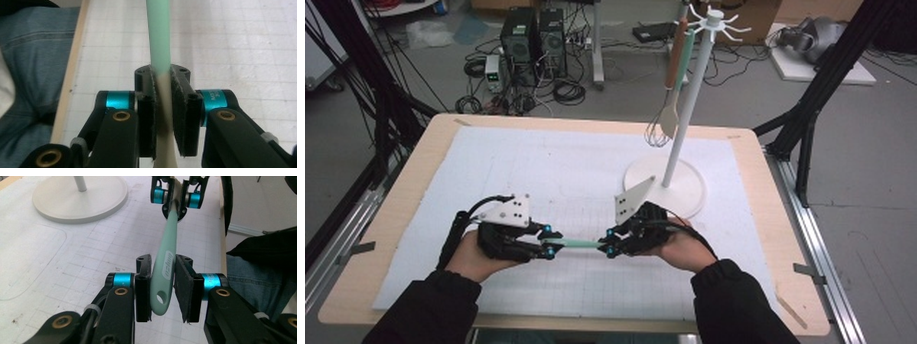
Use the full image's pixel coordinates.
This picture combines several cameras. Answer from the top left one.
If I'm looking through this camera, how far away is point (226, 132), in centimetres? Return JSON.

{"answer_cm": 6.3}

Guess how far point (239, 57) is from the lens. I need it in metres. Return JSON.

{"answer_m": 0.229}

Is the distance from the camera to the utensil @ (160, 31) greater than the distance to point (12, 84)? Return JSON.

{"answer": false}

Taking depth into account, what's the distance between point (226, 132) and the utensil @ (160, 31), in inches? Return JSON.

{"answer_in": 2.1}

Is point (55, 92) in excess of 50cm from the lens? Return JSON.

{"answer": false}

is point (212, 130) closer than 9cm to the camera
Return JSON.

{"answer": true}

